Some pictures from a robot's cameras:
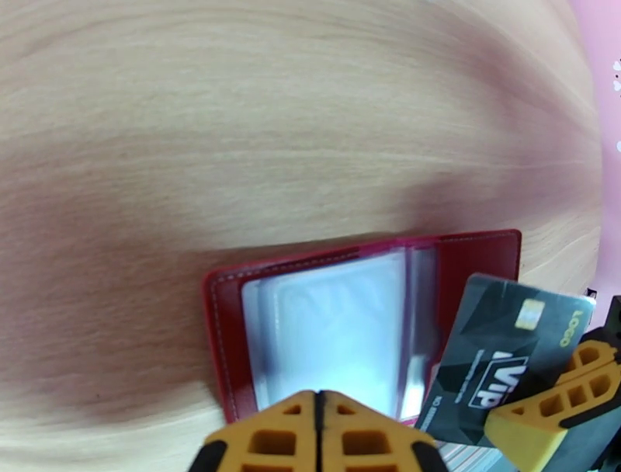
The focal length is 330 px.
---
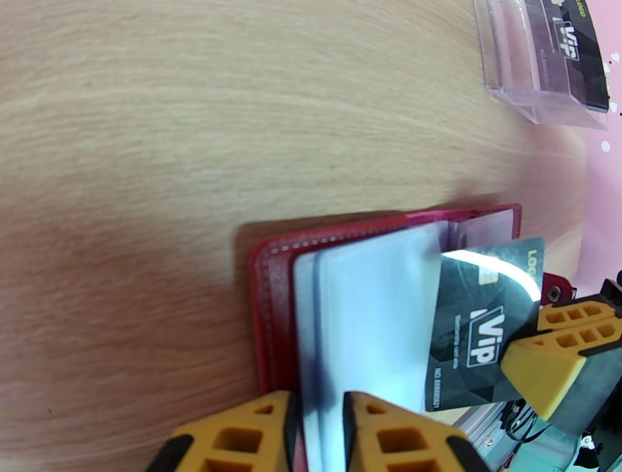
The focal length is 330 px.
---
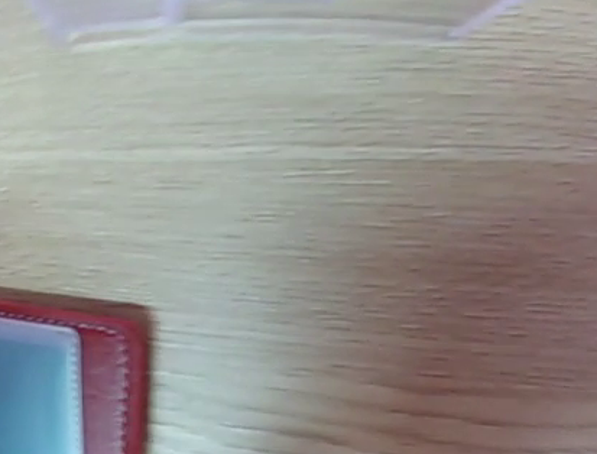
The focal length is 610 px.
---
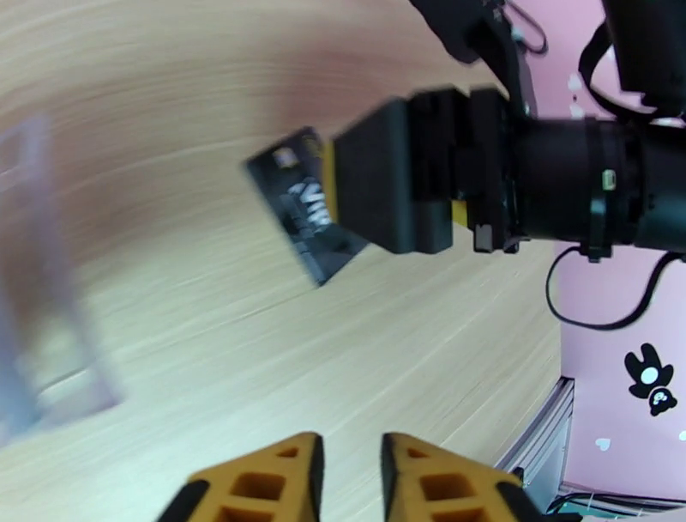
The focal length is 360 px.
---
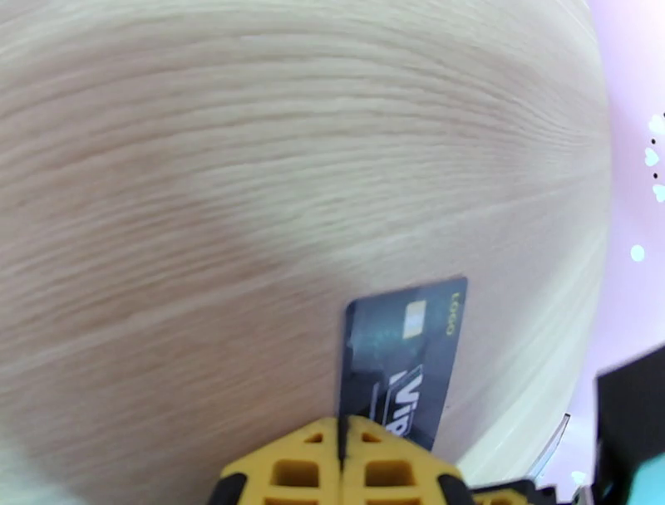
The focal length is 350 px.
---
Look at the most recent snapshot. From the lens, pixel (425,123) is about 3 in away.
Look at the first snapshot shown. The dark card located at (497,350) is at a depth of 4 in.
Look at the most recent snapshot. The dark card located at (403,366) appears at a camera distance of 4 in.
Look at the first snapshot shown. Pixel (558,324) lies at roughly 3 in from the camera.
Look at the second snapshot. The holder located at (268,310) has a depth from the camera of 3 in.
